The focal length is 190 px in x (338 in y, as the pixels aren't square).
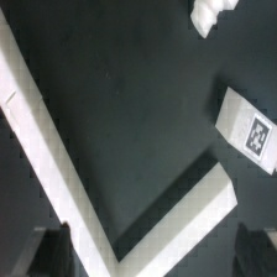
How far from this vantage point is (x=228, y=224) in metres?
0.267

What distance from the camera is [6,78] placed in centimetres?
17.5

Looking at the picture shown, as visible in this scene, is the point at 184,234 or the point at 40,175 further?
the point at 184,234

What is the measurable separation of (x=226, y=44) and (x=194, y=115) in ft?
0.185

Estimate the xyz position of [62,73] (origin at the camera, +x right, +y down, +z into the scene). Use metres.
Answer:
(-0.081, -0.037, 0.204)

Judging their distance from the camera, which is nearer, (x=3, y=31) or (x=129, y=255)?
(x=3, y=31)

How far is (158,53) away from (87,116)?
8.8 centimetres

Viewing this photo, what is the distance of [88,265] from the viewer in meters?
0.219

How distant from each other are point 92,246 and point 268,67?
0.771ft

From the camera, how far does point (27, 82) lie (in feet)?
0.625

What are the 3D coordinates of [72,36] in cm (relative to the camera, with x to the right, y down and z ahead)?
(-6.9, -5.7, 19.8)

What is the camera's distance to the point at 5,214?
0.229 metres

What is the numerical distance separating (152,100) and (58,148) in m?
0.105

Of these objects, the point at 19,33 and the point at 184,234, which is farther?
the point at 184,234

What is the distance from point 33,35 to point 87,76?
2.14 inches

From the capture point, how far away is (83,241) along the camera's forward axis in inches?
8.38

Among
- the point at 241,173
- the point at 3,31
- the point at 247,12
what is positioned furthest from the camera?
the point at 241,173

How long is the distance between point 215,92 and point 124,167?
0.388 ft

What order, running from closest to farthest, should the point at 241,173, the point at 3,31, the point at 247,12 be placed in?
the point at 3,31 < the point at 247,12 < the point at 241,173

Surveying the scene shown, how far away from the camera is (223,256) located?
10.91 inches

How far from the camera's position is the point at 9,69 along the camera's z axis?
6.93 inches

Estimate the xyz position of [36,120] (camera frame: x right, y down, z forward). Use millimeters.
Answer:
(-99, -8, 186)

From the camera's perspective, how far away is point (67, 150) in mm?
218
